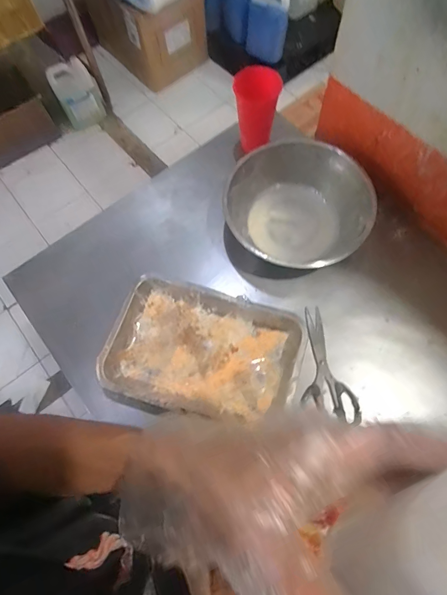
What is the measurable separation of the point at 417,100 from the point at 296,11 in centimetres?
202.9

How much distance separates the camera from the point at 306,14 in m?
2.05

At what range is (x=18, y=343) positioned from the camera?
160.8 centimetres

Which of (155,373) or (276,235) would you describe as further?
(276,235)

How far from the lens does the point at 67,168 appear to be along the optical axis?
1.87 m

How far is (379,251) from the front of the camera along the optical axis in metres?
0.68

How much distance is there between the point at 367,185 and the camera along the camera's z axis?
0.59 m

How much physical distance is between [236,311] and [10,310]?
1358 millimetres

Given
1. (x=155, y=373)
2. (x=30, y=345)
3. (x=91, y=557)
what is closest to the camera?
(x=91, y=557)

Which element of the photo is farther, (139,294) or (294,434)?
(139,294)

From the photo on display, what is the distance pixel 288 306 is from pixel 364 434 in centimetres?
43.6

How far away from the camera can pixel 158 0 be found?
1.63 meters

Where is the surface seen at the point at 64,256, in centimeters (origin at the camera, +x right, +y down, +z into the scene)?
(-30.9, -7.9, 69.0)

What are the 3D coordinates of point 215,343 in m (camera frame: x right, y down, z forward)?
(-0.014, 0.078, 0.602)

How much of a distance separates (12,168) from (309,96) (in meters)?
1.57

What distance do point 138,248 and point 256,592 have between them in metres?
0.61

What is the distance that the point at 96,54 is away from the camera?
2.16 meters

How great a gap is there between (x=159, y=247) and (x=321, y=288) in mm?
316

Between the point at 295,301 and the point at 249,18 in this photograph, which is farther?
the point at 249,18

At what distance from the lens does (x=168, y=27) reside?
1785 mm

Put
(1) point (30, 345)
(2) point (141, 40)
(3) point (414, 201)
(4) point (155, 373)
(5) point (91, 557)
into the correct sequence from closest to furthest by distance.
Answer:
(5) point (91, 557)
(4) point (155, 373)
(3) point (414, 201)
(1) point (30, 345)
(2) point (141, 40)

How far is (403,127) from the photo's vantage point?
56.8cm

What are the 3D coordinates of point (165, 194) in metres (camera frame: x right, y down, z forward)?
(-0.116, -0.207, 0.713)
